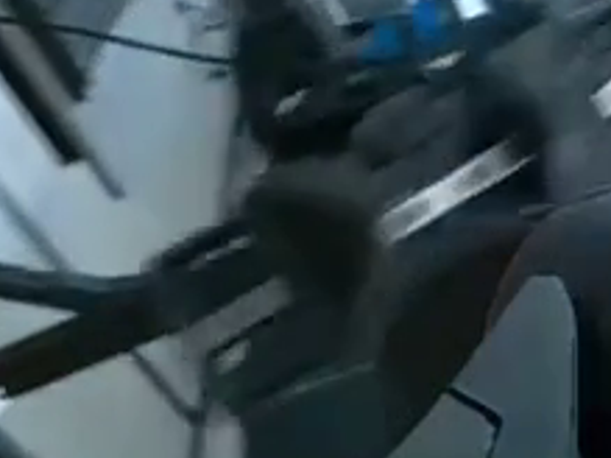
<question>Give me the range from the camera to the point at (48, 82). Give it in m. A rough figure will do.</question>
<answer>That's 1.18 m.</answer>
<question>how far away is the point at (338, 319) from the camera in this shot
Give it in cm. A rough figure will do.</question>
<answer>It's roughly 29 cm from the lens.</answer>
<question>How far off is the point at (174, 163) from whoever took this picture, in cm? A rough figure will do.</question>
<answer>It's about 409 cm away.</answer>
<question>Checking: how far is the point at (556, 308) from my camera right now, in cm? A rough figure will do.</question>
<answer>Its depth is about 9 cm.</answer>
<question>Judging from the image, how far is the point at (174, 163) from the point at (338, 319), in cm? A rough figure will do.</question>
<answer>They're about 386 cm apart.</answer>
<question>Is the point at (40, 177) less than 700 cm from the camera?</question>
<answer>Yes</answer>
